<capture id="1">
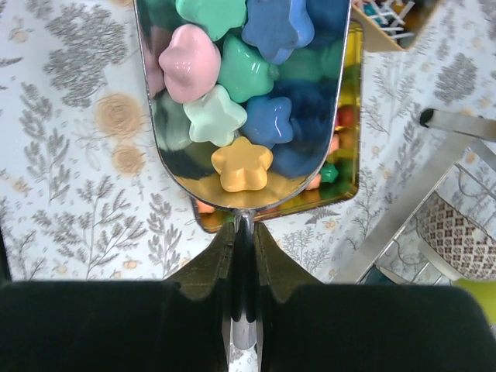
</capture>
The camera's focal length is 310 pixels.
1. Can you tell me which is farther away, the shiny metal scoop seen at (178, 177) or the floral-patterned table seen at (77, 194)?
floral-patterned table
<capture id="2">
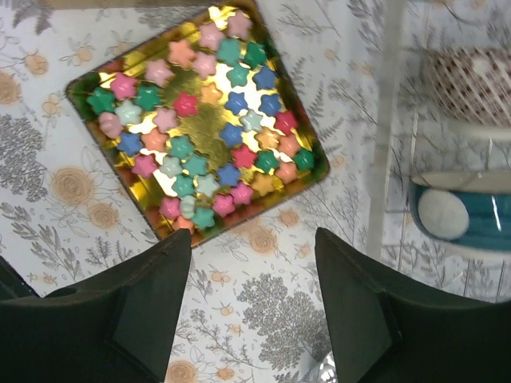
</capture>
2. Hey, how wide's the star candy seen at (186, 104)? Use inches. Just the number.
0.9
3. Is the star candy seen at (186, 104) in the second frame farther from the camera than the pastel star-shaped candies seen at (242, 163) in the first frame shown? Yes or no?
yes
